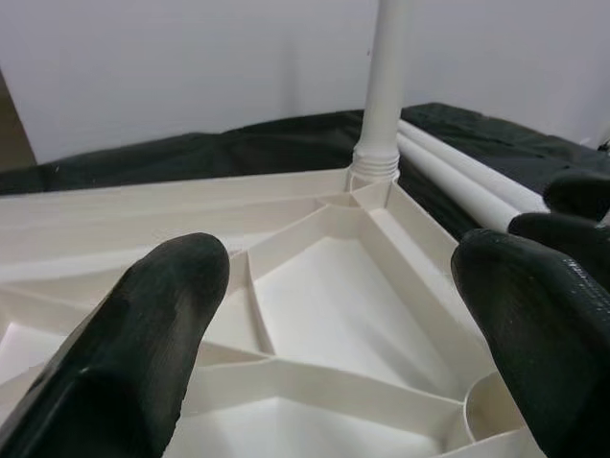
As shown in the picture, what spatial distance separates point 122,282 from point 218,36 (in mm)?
507

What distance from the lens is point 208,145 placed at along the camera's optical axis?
1.736ft

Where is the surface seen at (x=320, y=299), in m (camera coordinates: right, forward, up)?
(0.013, 0.305, -0.055)

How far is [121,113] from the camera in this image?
1.585ft

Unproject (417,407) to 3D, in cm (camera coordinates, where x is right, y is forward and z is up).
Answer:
(6.1, 20.8, -9.6)

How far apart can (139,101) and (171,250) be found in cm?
47.3

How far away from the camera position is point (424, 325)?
28.0 cm

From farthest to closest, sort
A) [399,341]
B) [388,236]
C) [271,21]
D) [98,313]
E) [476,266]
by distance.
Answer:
1. [271,21]
2. [388,236]
3. [399,341]
4. [476,266]
5. [98,313]

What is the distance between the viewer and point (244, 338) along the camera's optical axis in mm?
260

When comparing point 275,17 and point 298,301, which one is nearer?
point 298,301

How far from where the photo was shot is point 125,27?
17.49 inches

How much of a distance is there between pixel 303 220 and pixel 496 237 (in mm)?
257

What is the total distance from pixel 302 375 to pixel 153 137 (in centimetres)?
41.2

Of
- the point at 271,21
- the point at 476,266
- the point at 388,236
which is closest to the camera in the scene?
the point at 476,266

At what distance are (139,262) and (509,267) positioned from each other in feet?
0.244

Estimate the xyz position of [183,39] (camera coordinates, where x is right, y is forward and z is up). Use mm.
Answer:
(-151, 480, 235)

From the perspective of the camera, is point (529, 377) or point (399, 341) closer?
point (529, 377)

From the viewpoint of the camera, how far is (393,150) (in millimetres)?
406

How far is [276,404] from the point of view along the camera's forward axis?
0.213 meters

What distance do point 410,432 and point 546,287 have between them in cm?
17.0

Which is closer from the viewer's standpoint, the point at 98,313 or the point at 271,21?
the point at 98,313

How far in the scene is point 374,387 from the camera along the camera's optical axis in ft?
0.696

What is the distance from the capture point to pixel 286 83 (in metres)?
0.577
